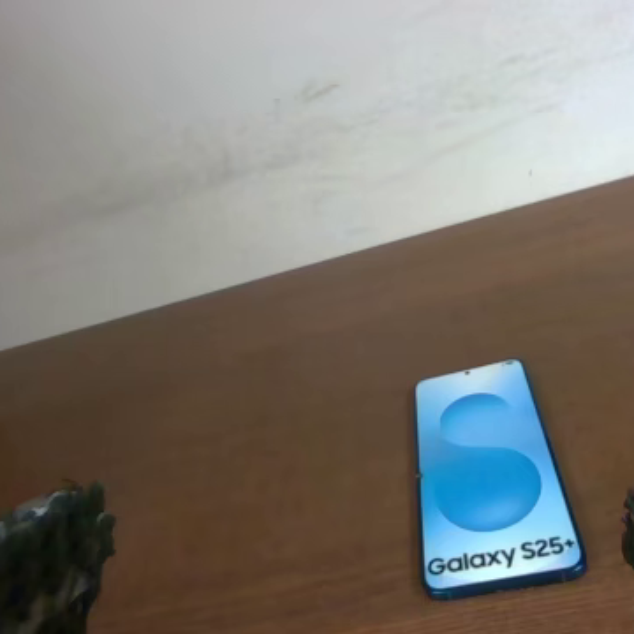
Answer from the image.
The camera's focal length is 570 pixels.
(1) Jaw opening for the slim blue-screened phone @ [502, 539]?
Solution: 7.3 cm
